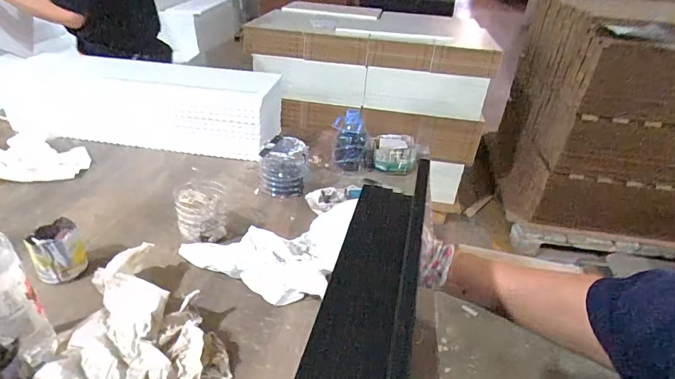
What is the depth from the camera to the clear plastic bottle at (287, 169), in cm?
87.1
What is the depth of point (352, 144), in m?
0.918
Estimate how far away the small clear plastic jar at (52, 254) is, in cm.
63.5
